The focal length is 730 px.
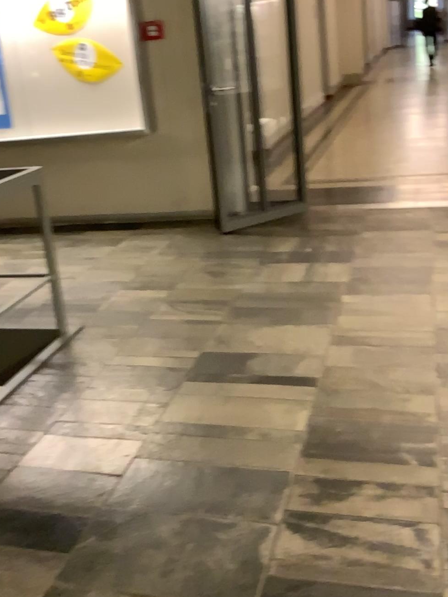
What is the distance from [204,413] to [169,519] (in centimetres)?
66

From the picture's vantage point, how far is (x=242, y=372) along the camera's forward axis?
3.26 metres

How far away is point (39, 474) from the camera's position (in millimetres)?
2609

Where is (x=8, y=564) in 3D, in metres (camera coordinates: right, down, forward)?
(-0.63, 0.78, 2.18)

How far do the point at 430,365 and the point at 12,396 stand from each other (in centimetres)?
178

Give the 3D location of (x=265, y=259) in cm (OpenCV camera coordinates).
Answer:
(27, -25, 475)

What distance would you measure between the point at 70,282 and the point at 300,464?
8.29 ft

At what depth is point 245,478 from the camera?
2505mm

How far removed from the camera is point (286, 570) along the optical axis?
208 centimetres

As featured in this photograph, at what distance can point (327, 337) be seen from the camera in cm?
351

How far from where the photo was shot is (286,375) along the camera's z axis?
10.4 ft

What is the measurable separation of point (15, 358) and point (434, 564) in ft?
8.43

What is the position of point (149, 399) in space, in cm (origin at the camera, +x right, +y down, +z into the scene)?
(-31, 42, 308)

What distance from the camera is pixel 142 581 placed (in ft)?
6.83

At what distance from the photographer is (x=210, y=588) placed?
2041 mm

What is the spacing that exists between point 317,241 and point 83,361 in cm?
207

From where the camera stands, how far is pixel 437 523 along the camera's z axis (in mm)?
2214
